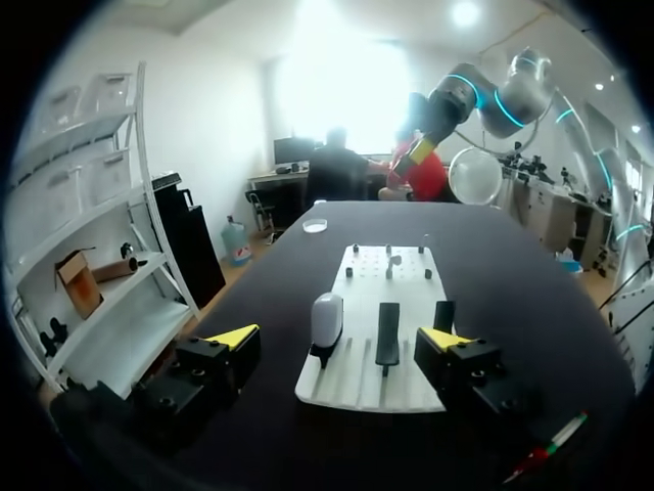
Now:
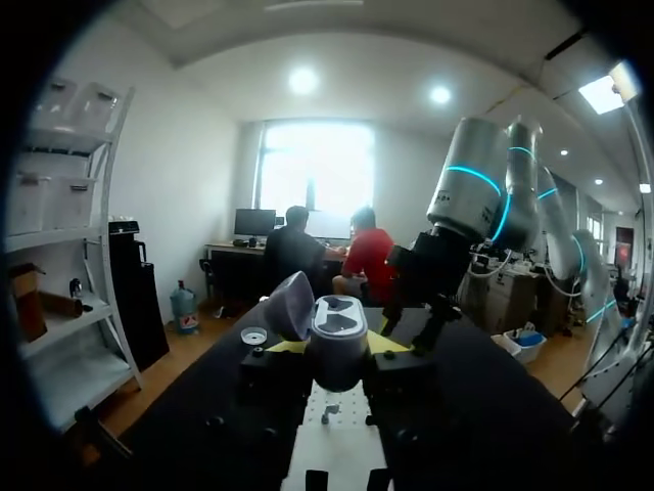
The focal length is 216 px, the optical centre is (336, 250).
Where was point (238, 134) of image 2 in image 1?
[261, 72]
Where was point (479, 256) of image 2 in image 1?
[520, 172]
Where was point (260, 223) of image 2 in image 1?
[299, 149]
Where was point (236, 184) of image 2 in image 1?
[269, 118]
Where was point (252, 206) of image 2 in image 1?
[289, 135]
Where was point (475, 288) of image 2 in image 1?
[517, 208]
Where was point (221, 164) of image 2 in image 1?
[249, 102]
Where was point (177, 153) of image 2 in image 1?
[203, 104]
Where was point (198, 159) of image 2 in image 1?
[225, 103]
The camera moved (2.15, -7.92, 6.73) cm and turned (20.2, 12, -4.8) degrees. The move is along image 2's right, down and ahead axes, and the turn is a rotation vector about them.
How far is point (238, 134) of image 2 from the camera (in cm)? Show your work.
Same point in image 1: (261, 72)
Lens distortion: too large to triangulate
Depth ~ 253.8 cm
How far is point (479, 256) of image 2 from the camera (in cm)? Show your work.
Same point in image 1: (520, 172)
Lens distortion: too large to triangulate
Depth ~ 179.2 cm
